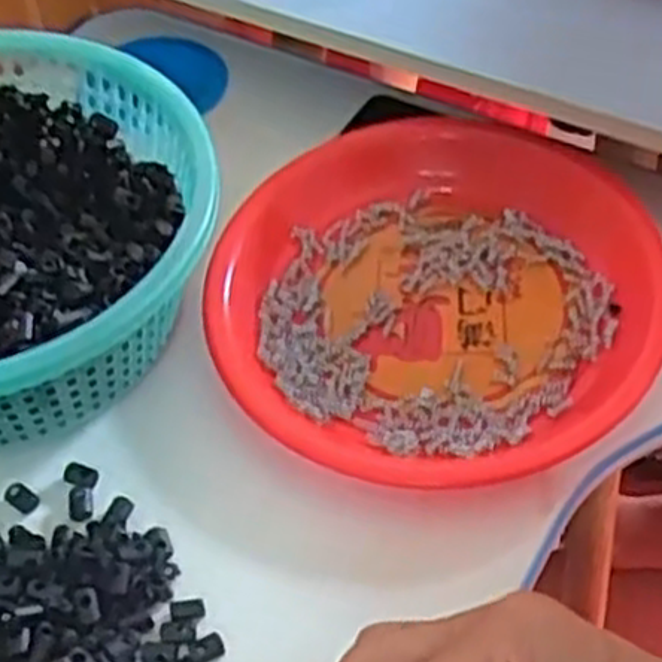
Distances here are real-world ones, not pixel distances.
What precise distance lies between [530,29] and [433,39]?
55 millimetres

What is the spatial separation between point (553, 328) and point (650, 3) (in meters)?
0.212

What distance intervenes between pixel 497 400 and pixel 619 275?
0.096 metres

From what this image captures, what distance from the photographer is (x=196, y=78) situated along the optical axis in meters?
0.748

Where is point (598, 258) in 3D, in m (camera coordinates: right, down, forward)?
(0.141, -0.037, 0.561)

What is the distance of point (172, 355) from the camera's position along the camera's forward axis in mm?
536

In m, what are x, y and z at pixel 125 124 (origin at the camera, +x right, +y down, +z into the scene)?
(-0.111, -0.111, 0.595)

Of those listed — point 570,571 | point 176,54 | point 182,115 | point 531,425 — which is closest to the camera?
point 531,425

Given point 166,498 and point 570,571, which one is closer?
point 166,498

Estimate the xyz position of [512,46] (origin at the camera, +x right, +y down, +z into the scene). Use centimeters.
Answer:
(9.8, -15.1, 58.6)

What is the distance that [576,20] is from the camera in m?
0.601

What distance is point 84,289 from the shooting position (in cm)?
49.3

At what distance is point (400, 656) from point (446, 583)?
0.162 m

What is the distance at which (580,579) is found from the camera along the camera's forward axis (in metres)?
0.857

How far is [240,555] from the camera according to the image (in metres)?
0.477

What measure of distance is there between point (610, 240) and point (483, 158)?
0.089 m

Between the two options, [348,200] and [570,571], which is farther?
[570,571]

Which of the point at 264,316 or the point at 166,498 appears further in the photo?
the point at 264,316

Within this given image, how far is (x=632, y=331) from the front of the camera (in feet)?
1.711

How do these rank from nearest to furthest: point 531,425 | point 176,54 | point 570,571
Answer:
1. point 531,425
2. point 176,54
3. point 570,571

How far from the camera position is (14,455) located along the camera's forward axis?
1.673 feet

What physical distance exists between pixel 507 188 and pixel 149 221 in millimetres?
198

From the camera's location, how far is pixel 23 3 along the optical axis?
727 mm
